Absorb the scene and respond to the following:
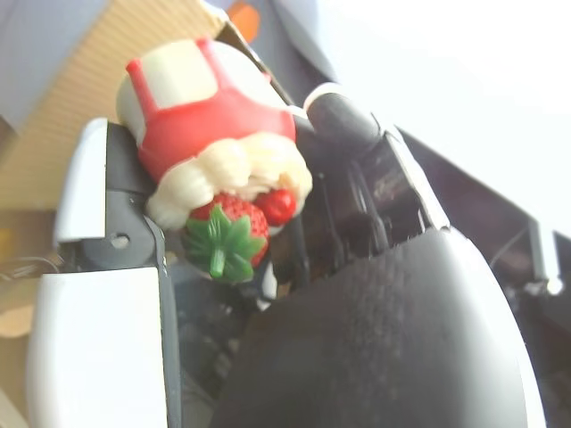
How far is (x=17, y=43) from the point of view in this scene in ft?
0.645

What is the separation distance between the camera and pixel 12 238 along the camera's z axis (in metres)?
0.321

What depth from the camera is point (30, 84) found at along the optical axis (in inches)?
7.51

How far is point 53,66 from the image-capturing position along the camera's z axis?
0.610 ft

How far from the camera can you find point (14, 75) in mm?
196

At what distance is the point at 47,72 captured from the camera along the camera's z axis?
18.7cm

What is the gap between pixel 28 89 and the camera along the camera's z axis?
0.191m

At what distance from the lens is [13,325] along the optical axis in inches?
8.56

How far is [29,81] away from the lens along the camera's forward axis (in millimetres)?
191
